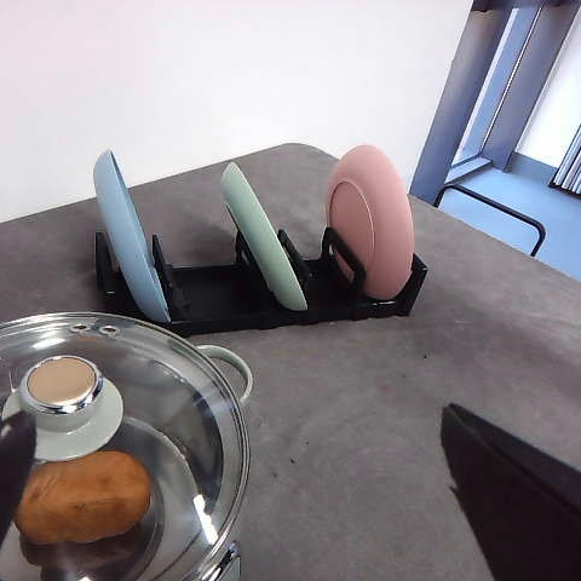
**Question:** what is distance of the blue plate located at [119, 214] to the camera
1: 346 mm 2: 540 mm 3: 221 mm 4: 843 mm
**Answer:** 2: 540 mm

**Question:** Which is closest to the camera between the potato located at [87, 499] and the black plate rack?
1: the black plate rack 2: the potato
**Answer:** 2: the potato

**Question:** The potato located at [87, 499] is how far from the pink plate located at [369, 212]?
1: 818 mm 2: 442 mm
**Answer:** 2: 442 mm

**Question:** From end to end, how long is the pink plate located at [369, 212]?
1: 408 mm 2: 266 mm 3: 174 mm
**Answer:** 3: 174 mm

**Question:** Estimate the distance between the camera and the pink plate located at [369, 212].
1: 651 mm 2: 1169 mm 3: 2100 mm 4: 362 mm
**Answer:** 1: 651 mm

